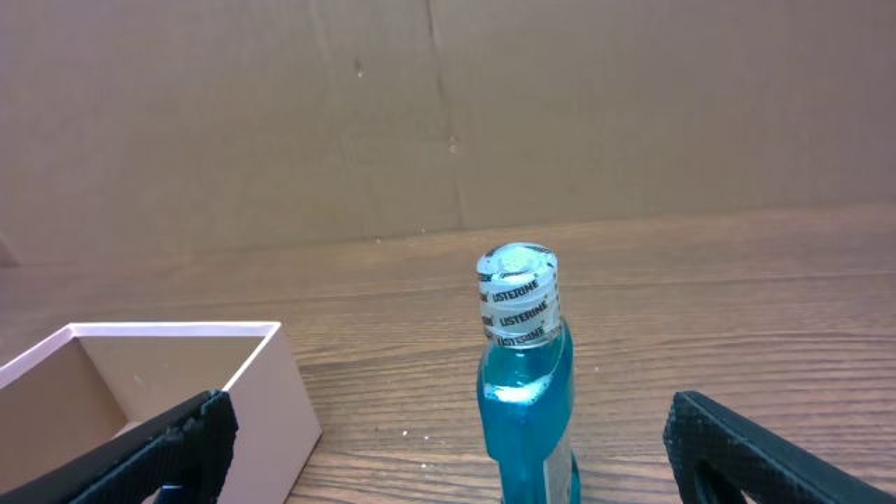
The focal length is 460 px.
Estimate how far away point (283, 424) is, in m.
0.29
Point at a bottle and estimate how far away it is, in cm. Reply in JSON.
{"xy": [524, 382], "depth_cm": 15.9}
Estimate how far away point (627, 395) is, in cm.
32.9
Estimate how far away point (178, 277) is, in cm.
65.0
